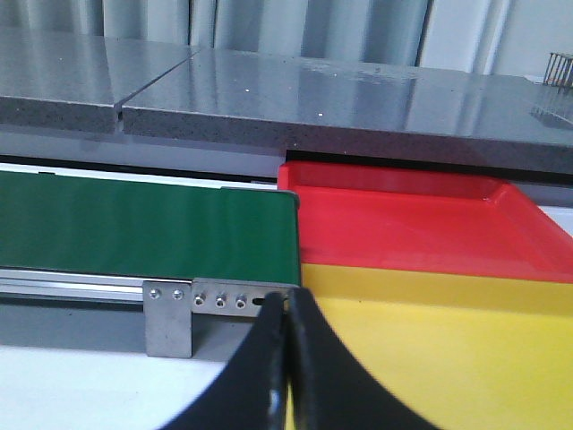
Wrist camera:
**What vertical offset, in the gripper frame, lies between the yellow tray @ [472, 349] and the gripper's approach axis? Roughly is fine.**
Down 167 mm

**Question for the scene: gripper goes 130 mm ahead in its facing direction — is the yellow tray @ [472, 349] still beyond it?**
Yes

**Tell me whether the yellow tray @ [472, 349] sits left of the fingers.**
No

